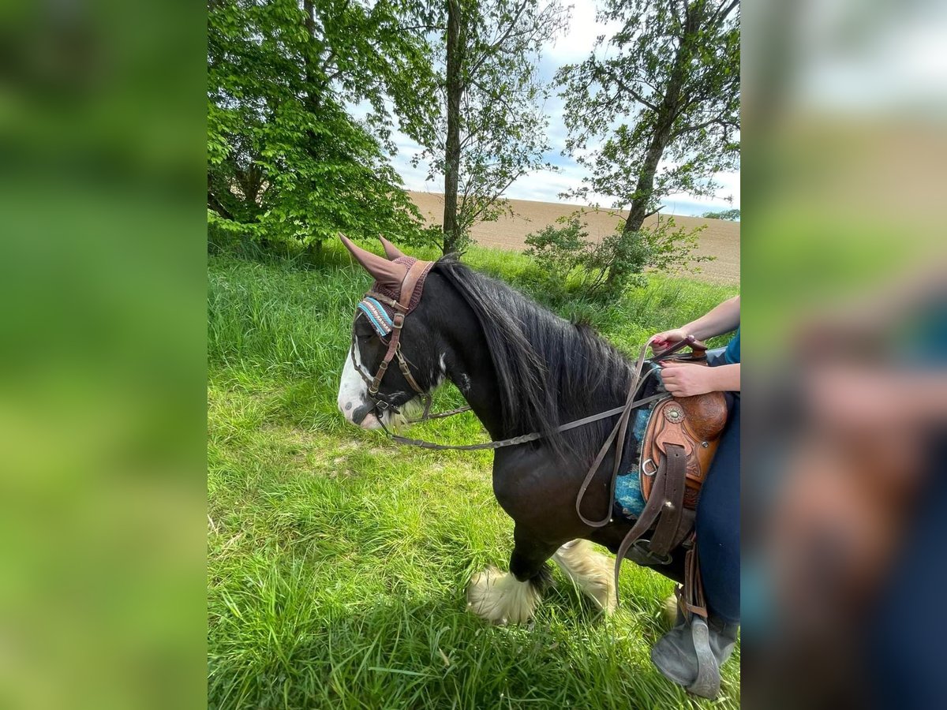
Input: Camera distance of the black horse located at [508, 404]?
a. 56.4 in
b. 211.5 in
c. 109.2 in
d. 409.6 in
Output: a
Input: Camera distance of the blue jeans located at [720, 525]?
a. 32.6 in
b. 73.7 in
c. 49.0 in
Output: c
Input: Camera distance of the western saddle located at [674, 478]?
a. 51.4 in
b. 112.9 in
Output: a
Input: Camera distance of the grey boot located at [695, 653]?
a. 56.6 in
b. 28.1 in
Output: a
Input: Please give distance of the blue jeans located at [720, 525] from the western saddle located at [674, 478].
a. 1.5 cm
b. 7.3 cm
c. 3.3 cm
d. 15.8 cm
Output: d
